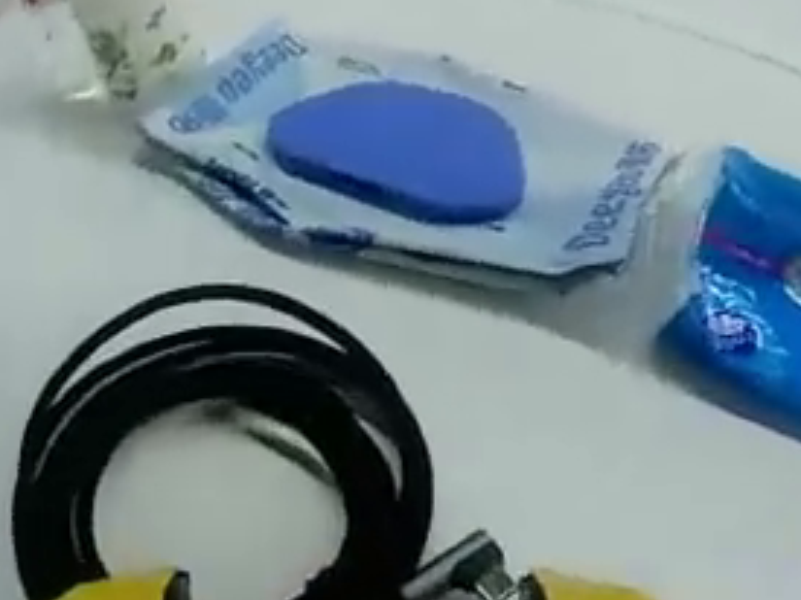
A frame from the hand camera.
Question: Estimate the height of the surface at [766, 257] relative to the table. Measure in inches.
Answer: 0.9 inches

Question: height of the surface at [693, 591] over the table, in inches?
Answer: 0.0 inches

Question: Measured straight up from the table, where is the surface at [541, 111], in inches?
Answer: 0.6 inches

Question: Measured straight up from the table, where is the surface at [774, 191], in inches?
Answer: 1.8 inches

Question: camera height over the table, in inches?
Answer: 5.6 inches

